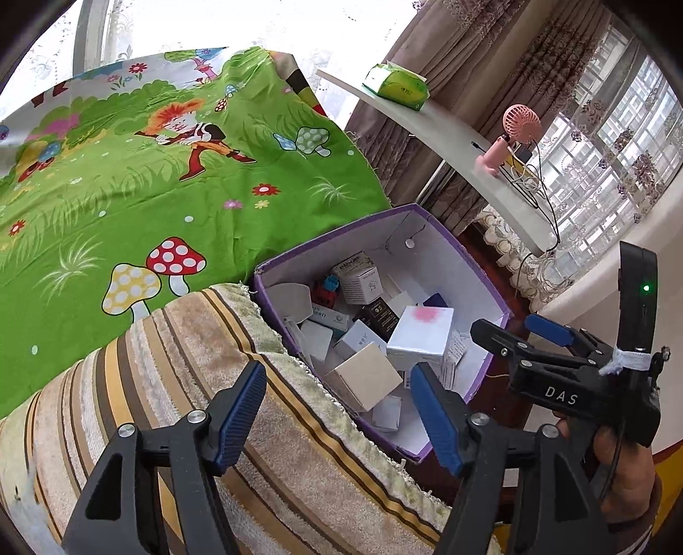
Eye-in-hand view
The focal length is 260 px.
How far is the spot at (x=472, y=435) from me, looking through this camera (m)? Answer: Roughly 0.066 m from the viewpoint.
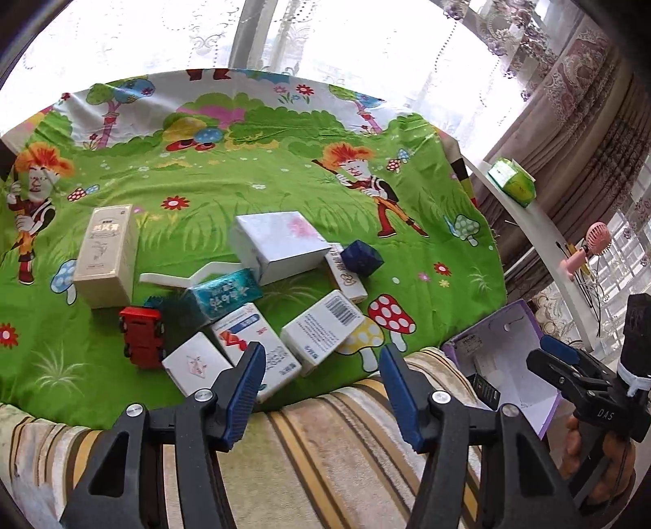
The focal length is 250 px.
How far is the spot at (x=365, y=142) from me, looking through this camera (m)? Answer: Roughly 0.496 m from the viewpoint.
